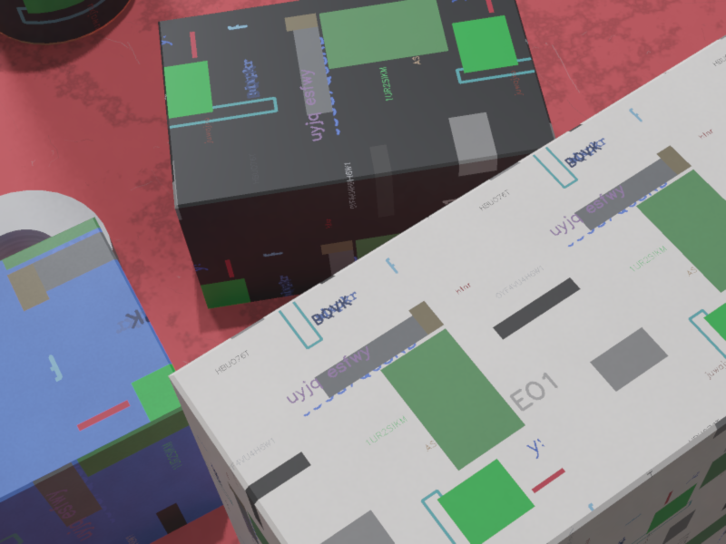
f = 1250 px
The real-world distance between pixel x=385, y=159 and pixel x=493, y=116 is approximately 3.7 centimeters.
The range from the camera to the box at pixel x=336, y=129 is 39.4 centimeters.
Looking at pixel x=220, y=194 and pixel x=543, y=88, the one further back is pixel x=543, y=88.
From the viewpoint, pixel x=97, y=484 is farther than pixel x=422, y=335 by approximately 13.9 centimeters.
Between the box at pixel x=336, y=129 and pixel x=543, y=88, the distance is 11.8 centimeters.
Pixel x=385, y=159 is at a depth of 38.7 centimeters.
